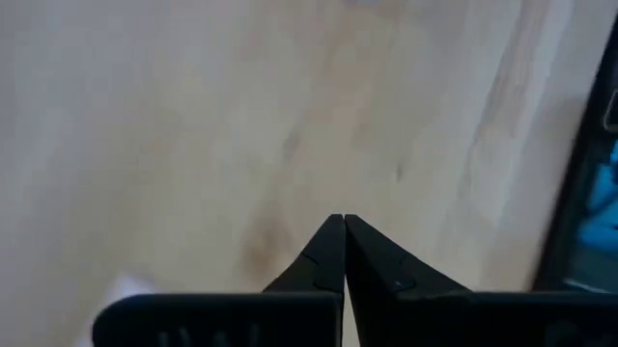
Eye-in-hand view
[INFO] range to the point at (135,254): 214 mm
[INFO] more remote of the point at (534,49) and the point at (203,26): the point at (534,49)
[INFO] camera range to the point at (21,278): 203 mm
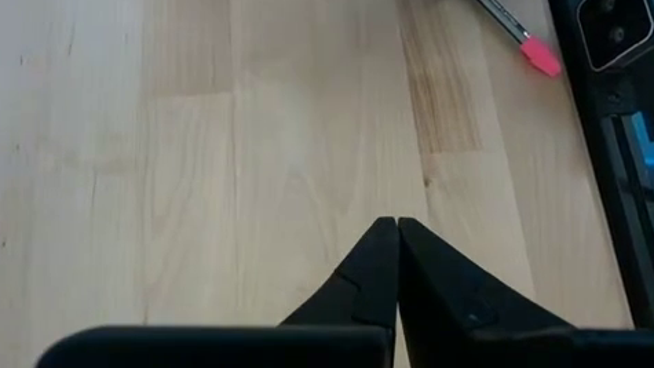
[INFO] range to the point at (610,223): 228 mm
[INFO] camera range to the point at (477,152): 232 mm
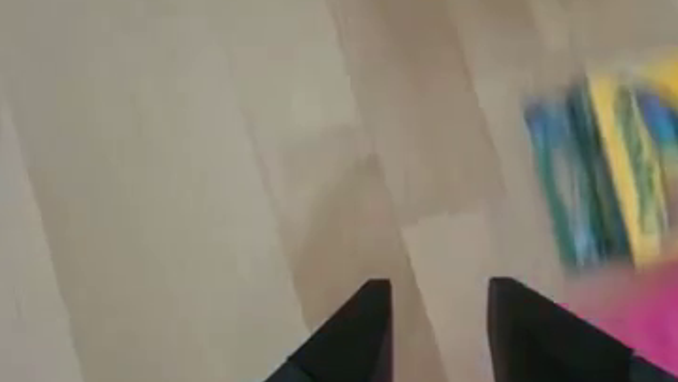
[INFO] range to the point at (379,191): 248 mm
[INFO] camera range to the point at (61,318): 253 mm
